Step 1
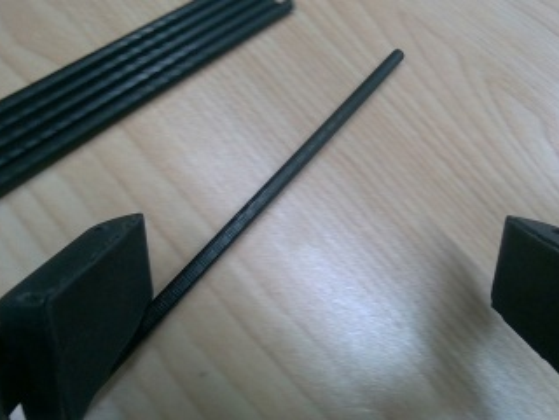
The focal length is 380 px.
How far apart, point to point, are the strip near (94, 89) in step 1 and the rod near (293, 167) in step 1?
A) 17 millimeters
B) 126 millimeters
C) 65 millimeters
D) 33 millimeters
C
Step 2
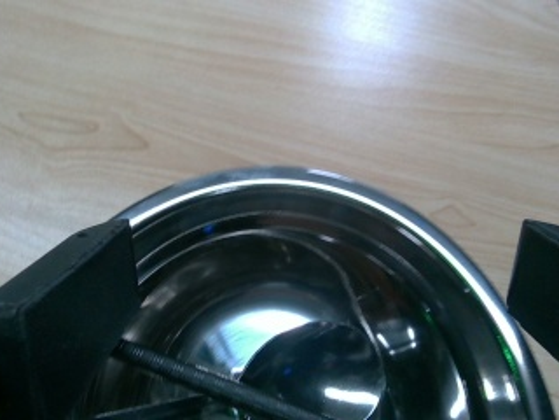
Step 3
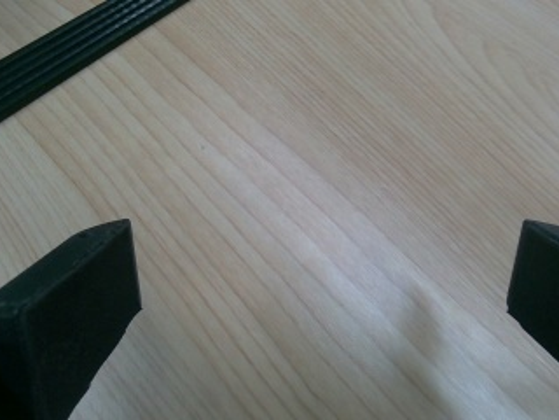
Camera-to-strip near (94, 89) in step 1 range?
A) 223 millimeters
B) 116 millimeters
B
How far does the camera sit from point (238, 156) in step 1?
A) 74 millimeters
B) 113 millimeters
B
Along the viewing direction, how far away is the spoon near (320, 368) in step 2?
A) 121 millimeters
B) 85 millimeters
A
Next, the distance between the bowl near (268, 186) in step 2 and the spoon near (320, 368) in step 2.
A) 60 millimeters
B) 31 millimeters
A
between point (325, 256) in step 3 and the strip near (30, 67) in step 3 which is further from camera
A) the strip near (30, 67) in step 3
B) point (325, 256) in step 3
A
